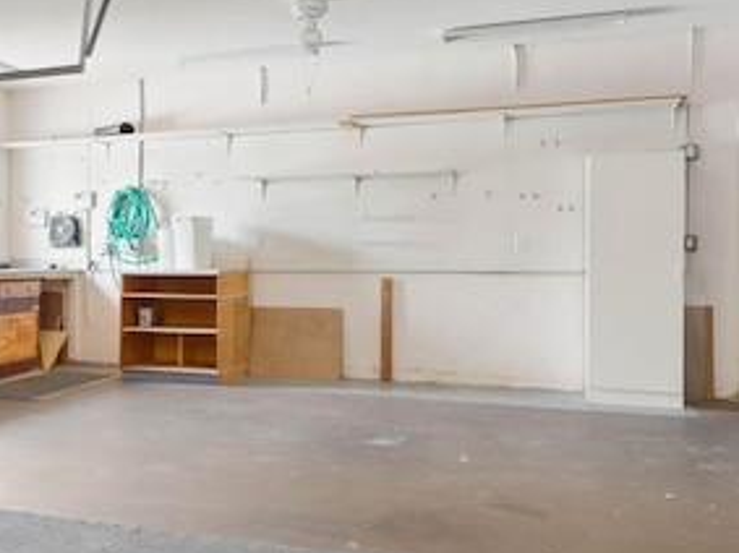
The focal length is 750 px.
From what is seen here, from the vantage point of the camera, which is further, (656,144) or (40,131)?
(40,131)

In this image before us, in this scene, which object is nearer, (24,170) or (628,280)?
(628,280)

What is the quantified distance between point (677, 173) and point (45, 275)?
18.7 ft

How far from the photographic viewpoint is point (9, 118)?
7.71 metres

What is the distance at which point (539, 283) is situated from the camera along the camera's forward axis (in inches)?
264

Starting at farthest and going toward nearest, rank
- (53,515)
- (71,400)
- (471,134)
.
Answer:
(471,134)
(71,400)
(53,515)

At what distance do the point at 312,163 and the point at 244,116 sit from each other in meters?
0.85

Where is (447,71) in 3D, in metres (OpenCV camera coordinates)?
(0.65, -1.84, 6.81)

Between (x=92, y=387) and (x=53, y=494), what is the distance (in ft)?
9.93

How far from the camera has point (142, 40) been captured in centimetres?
600

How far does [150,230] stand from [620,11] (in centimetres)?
453

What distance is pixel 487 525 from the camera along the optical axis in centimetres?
337

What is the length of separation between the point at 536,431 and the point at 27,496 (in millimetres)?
3192

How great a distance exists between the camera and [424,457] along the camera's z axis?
14.5ft

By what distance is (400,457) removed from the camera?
441 centimetres

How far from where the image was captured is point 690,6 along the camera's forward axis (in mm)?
5759

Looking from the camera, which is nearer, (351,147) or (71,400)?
(71,400)

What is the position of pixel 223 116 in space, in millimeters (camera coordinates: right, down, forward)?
(-1479, -1602, 7230)

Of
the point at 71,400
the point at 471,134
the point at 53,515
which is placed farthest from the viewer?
the point at 471,134

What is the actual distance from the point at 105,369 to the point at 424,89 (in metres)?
4.16

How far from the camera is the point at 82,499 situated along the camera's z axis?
3.42m

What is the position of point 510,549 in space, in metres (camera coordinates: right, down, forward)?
(0.52, 1.06, 3.11)

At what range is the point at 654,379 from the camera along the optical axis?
6021 mm
